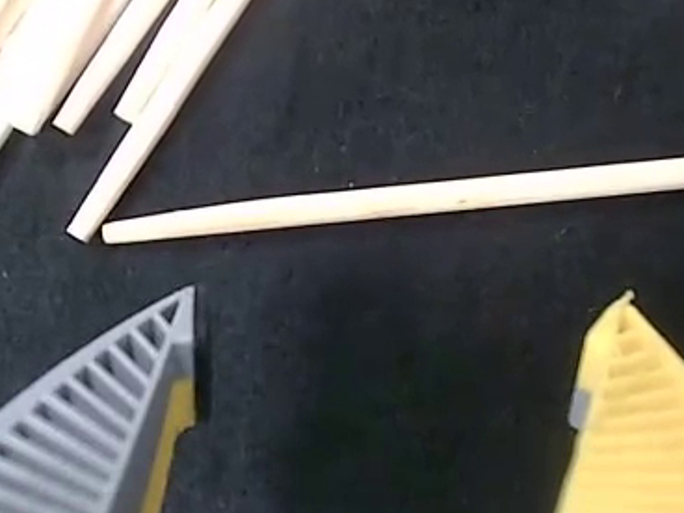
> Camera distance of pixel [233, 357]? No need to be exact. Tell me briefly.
The camera is 16 cm from pixel [233, 357].
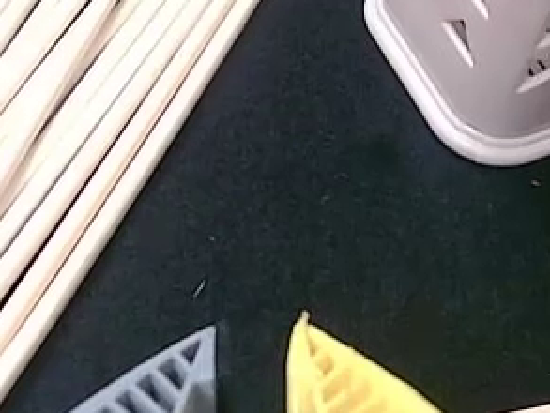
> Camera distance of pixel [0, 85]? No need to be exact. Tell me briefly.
The camera is 23 cm from pixel [0, 85].
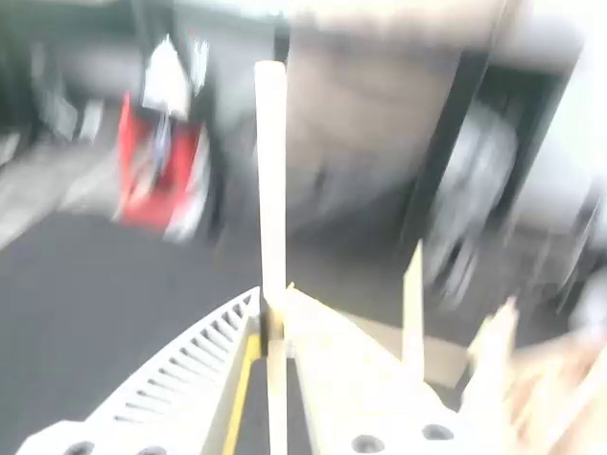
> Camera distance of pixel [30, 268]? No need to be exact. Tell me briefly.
The camera is 48 cm from pixel [30, 268].
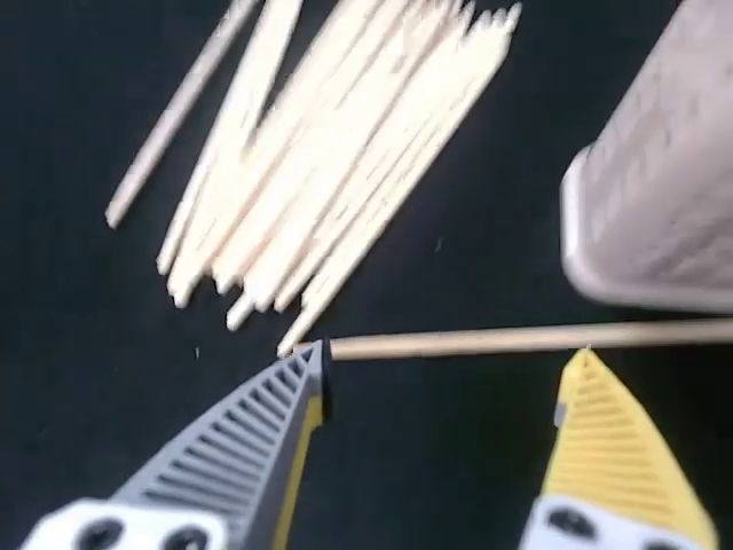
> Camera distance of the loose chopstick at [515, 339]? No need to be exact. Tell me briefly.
The camera is 21 cm from the loose chopstick at [515, 339].
